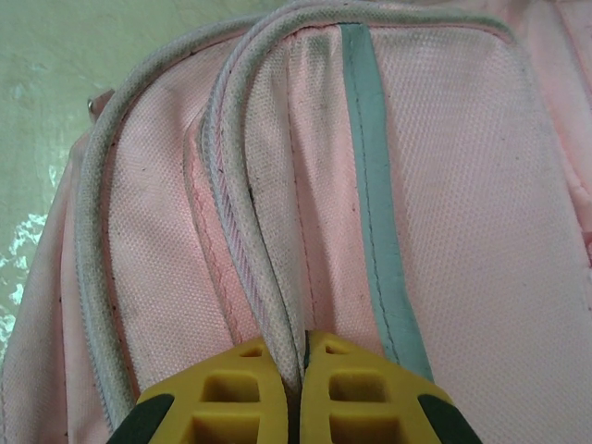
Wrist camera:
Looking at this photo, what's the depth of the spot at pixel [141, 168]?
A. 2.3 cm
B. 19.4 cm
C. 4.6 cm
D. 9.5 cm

D

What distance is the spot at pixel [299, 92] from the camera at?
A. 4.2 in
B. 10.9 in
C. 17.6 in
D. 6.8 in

A

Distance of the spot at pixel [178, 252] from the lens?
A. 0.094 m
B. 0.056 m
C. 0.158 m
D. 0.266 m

A

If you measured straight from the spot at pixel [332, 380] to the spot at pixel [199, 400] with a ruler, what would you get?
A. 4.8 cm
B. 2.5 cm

B

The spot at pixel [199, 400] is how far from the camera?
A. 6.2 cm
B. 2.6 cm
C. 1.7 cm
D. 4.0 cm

A

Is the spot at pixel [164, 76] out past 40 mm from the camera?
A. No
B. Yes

B

